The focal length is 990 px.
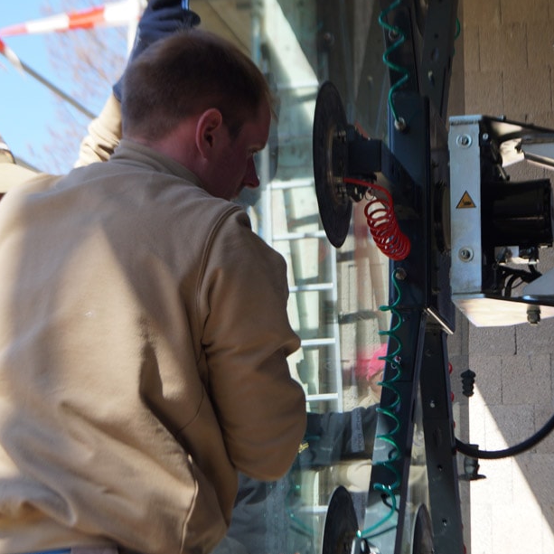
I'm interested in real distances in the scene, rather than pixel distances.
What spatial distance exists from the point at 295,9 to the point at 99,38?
279 cm

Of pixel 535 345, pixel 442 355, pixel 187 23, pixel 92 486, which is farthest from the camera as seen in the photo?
pixel 535 345

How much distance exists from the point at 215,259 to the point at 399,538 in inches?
38.6

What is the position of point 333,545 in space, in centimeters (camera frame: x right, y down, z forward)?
(12, 57, 212)

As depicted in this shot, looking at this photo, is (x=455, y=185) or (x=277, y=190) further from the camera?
(x=277, y=190)

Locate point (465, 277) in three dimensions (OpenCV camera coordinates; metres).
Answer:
(0.40, 0.00, 2.09)

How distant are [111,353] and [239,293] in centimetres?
20

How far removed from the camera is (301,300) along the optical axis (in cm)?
265

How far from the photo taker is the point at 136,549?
1372mm

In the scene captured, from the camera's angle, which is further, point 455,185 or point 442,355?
point 442,355

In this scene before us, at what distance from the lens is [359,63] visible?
3269mm

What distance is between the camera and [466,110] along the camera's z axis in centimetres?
561

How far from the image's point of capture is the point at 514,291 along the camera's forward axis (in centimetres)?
351

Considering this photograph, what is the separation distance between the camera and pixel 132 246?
1436 millimetres

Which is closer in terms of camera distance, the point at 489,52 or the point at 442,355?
the point at 442,355

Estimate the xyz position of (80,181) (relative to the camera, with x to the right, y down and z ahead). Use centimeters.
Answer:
(-30, -15, 152)

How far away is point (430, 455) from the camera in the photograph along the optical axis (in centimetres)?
257

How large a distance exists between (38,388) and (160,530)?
0.86ft

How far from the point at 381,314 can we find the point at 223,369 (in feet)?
6.63

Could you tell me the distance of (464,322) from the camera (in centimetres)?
459

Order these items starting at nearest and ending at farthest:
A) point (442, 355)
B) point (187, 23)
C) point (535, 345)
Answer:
1. point (187, 23)
2. point (442, 355)
3. point (535, 345)

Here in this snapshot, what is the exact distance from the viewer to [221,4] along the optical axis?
2.54 meters

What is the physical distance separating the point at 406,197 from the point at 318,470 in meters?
0.86
